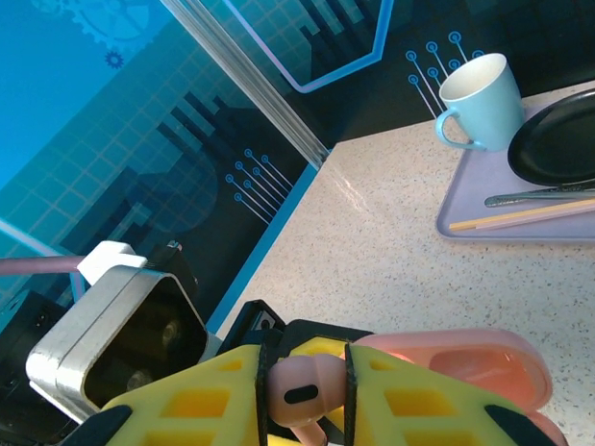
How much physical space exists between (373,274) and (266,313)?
1.167ft

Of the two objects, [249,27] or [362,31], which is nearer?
[362,31]

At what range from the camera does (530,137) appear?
455 mm

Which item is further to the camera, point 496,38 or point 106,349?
point 496,38

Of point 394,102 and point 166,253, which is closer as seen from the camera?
point 166,253

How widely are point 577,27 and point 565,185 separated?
0.697 feet

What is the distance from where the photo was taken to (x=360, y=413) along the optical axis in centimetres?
6.8

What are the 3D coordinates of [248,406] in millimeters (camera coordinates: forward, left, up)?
(66, 9, -33)

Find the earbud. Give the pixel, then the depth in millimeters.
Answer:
(300, 389), 79 millimeters

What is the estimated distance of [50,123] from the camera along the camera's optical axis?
611 mm

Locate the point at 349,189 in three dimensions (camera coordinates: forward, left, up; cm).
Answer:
(70.2, -9.7, 6.2)

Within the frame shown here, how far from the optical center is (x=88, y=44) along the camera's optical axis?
645 millimetres

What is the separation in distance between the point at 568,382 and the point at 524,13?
42.6 cm

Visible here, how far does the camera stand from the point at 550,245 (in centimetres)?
37.5

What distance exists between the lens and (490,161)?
0.50 m

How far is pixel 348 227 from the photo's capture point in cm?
62.5

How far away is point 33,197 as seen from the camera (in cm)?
59.4

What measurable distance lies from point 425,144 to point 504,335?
583 mm

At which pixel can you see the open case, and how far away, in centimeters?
(472, 363), 9.9 centimeters
